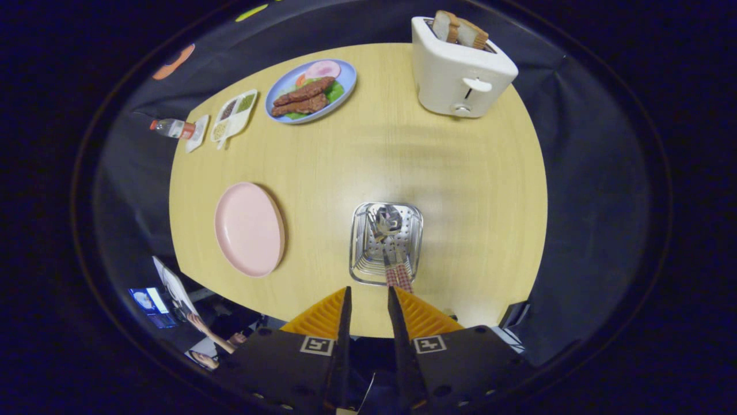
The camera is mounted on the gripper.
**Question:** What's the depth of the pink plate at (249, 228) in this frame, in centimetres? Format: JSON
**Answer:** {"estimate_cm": 32.6}

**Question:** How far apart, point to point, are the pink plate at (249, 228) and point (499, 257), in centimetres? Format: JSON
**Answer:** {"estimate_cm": 50.3}

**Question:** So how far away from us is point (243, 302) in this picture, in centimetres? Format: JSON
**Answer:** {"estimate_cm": 35.6}

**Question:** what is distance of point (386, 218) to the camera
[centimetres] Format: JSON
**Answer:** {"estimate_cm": 27.7}

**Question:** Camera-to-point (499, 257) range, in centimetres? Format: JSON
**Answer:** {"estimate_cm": 27.7}

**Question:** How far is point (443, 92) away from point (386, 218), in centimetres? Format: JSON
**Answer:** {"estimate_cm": 23.7}

